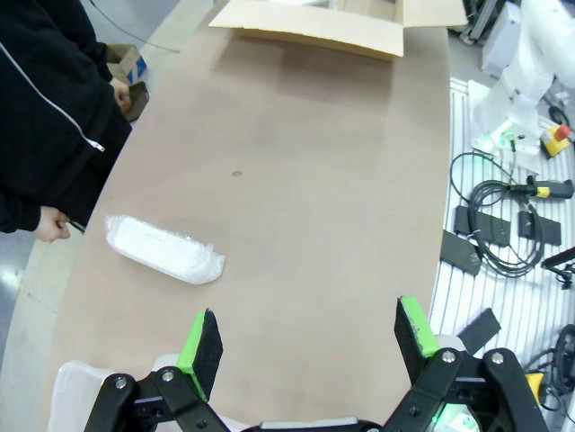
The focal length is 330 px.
> distance the spot at (70, 262) and the spot at (314, 75)
(in cm)
142.4
> In the actual world, the spot at (174, 157) is how far from the spot at (487, 226)? (in cm)
66.8
> Please report the distance between the lens and the spot at (5, 231). (in cm)
48.6
> Tell me if the spot at (70, 262) is nearer to the camera than 300 cm.
Yes.
> how far past the spot at (119, 235) is the spot at (174, 157), depth-wise
(in cm)
12.5
> The spot at (75, 97) is how far from the camera? (in cm)
50.8
> Camera-to-spot at (487, 226) range? (in cm)
63.5
